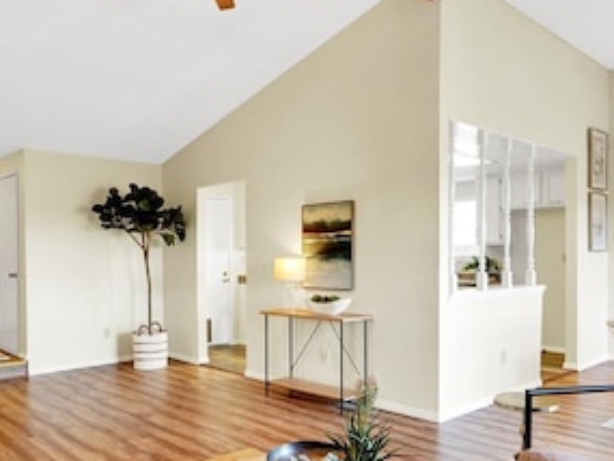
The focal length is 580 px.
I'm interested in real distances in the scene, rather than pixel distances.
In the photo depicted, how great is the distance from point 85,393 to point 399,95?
357cm

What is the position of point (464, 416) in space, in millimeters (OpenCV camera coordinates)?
(1127, 1345, 4088)

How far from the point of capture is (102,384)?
5.26 metres

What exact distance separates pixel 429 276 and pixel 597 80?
3.46 m

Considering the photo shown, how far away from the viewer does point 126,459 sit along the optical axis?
3292 mm

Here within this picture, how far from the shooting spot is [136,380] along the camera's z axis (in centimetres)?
544

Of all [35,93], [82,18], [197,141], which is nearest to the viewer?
[82,18]

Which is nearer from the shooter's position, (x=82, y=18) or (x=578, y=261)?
(x=82, y=18)

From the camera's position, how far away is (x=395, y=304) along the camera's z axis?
4320 mm

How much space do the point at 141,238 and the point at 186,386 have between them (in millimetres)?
2072

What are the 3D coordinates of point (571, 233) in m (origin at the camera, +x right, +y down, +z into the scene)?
(2.60, 0.05, 5.72)

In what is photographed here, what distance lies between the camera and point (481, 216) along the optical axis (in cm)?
453

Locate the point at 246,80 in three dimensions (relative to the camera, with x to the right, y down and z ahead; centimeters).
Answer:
(-54, -133, 535)

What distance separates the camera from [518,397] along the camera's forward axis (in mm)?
3577

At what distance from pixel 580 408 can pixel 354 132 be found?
2.72m

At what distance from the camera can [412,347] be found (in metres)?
4.19

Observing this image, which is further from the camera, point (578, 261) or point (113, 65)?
point (578, 261)

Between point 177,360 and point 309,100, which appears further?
point 177,360

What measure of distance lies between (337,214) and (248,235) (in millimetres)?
1207

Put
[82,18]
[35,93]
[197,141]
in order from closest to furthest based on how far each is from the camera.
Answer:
[82,18]
[35,93]
[197,141]

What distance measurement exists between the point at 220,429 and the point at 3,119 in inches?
135

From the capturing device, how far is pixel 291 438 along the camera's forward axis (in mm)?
3698

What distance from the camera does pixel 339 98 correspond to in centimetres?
480
